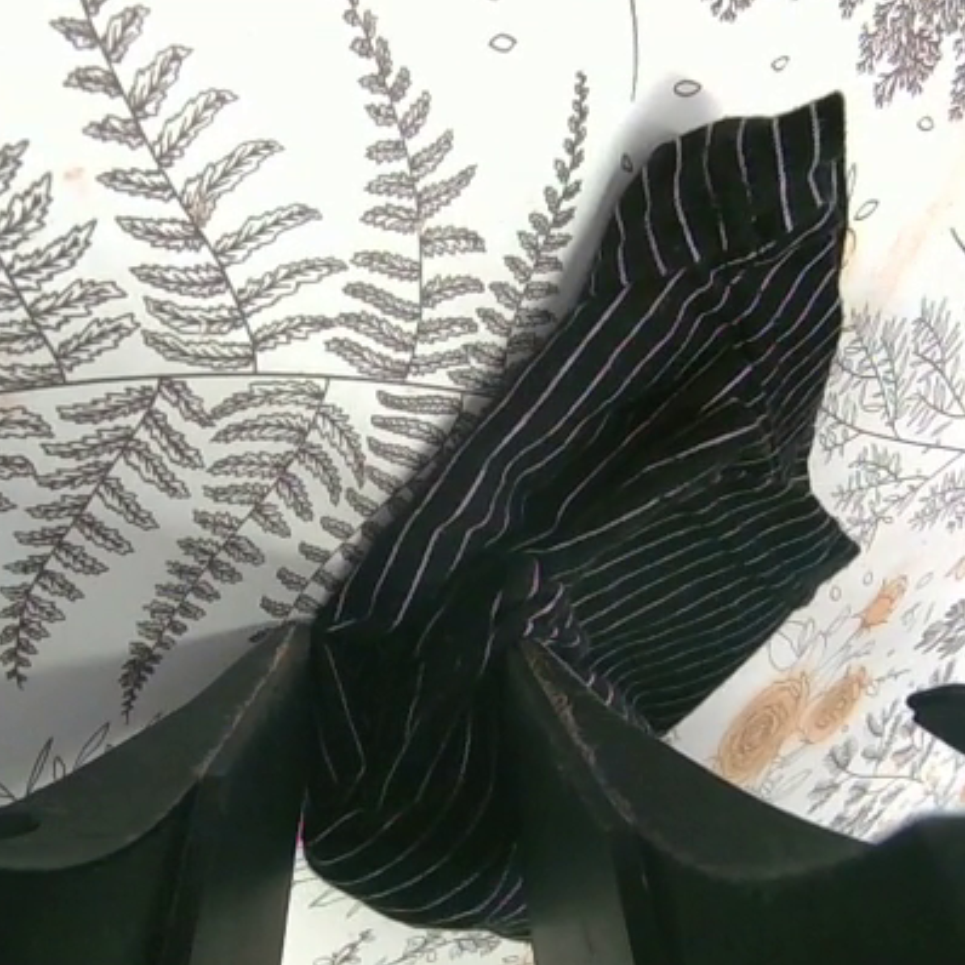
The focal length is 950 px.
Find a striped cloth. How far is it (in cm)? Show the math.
Location: (629, 520)
Endpoints: (361, 900), (845, 226)
Apparent size = sqrt((845 - 361)^2 + (900 - 226)^2) = 830 px
Physical size: about 12.9 cm
Distance = focal length * physical size / apparent size = 950 * 12.9 / 830 = 14.8 cm
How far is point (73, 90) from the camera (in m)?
0.10
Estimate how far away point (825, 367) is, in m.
0.17
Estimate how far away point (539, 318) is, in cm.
15.0
